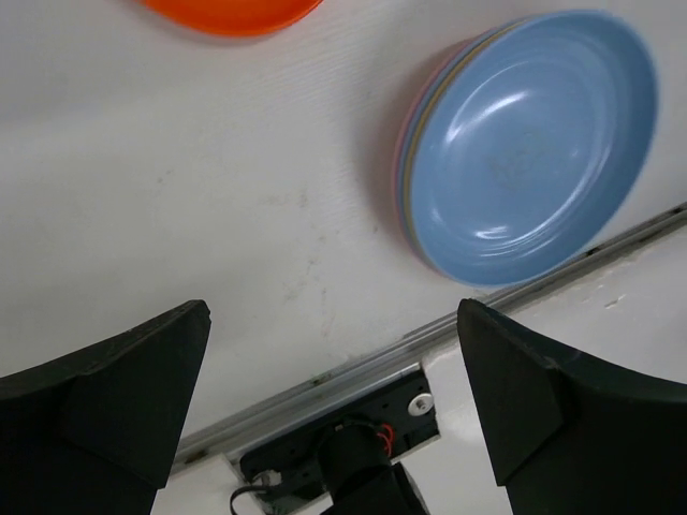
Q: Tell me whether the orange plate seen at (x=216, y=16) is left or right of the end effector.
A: left
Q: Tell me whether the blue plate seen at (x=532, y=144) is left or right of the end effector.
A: right
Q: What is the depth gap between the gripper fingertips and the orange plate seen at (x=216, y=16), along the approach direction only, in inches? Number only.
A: 6.6
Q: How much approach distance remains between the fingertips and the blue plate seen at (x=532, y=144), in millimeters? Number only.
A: 183
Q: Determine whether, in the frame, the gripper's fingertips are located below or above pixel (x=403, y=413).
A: above
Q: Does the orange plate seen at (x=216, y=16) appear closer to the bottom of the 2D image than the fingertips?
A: no
